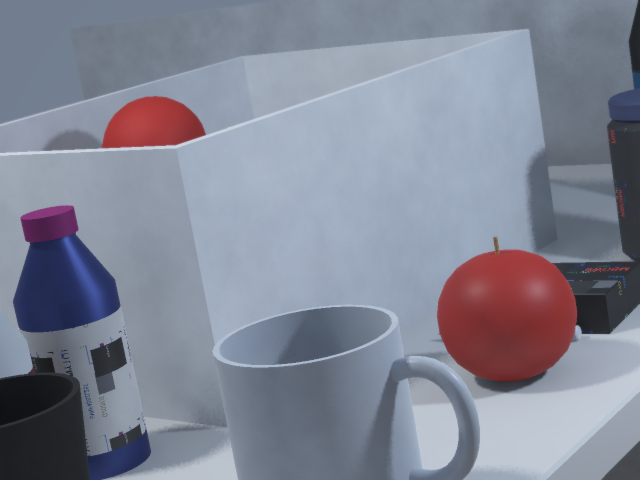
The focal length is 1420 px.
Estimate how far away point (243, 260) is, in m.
0.847
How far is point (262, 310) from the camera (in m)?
0.861
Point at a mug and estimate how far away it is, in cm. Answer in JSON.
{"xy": [333, 398], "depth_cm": 63.0}
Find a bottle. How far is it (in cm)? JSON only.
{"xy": [81, 337], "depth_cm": 77.7}
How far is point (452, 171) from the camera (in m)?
1.019
